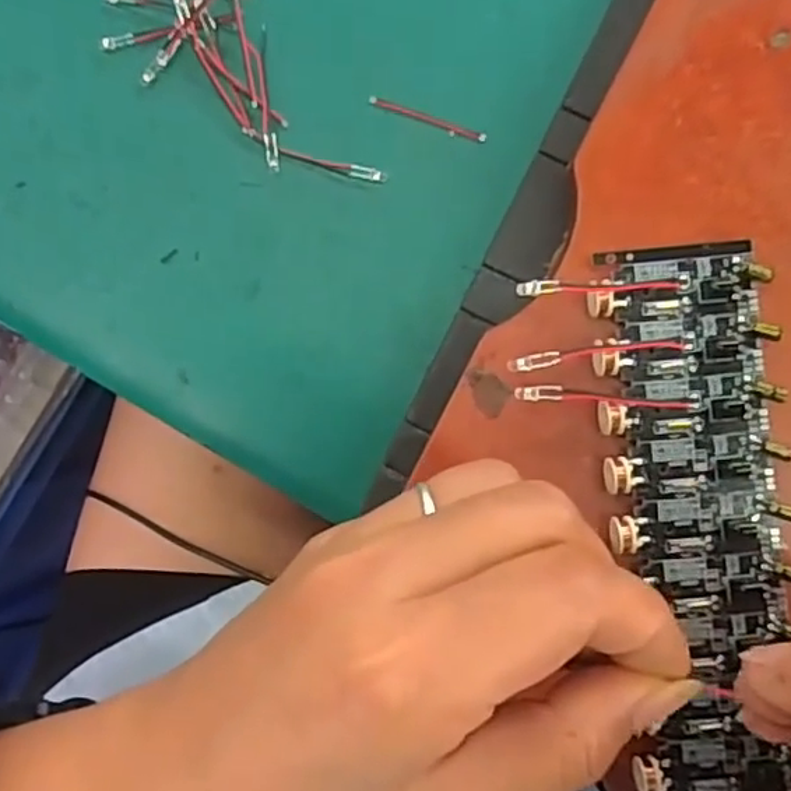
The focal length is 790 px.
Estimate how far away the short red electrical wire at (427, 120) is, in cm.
25.7
